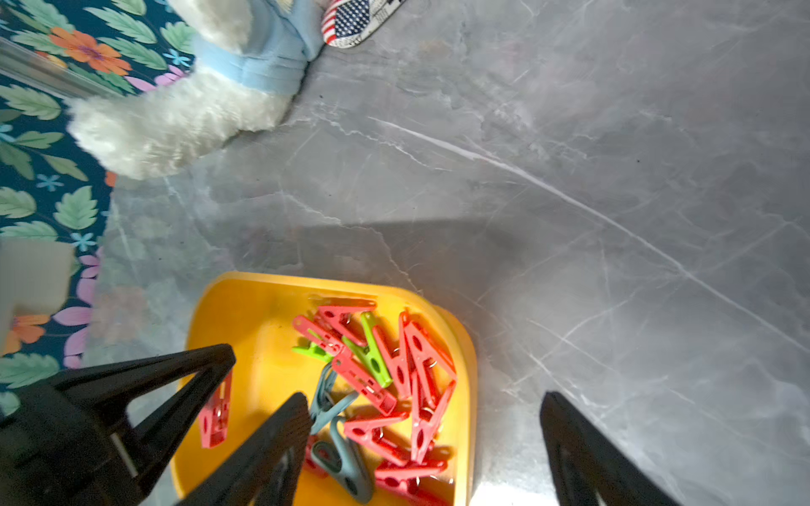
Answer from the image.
### What does the arm have to do, in the gripper's frame, to bring its fingertips to the red clothespin located at (214, 416)?
14cm left, 9cm down and 6cm forward in the hand's frame.

